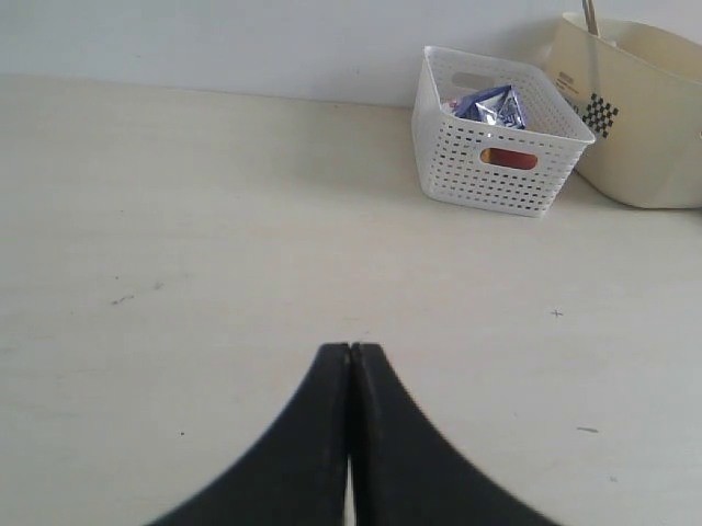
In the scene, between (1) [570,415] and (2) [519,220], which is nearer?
(1) [570,415]

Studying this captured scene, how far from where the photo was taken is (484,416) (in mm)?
325

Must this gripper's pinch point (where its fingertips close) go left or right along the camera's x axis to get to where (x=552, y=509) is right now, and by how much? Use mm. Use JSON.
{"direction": "right", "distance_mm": 105}

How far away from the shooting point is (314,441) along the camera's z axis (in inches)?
3.05

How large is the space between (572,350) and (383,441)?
1.148ft

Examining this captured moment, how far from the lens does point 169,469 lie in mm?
265

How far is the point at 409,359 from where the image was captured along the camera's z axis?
350 mm

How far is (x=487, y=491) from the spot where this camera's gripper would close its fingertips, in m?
0.056

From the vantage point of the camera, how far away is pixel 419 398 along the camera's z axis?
32.8 centimetres

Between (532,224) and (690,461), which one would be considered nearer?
(690,461)

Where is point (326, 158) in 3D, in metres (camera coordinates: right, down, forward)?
(-0.023, -0.083, 0.552)

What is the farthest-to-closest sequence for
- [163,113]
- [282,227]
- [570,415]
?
1. [163,113]
2. [282,227]
3. [570,415]

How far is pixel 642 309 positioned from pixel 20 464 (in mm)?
438

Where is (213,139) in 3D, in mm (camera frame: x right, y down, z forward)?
(-135, -99, 538)

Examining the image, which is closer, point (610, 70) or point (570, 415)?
point (570, 415)

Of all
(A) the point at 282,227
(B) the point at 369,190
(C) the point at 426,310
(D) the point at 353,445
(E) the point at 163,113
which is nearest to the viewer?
(D) the point at 353,445

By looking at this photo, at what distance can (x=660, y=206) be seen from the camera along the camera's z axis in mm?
592

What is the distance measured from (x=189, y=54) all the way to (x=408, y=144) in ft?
0.857

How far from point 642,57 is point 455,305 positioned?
1.689 feet

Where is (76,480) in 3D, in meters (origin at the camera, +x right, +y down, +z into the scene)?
(-0.127, 0.112, 0.253)

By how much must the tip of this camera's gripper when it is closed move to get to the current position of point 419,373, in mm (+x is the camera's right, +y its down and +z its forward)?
(43, 53, 224)

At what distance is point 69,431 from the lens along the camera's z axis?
10.70 inches

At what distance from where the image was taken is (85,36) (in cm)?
56.1

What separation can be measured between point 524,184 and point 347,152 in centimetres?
18.2

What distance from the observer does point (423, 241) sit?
1.524 feet

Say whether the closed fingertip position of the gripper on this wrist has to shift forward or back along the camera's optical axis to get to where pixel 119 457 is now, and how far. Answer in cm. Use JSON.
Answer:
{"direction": "forward", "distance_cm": 14.6}

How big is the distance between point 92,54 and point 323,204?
1.015 ft
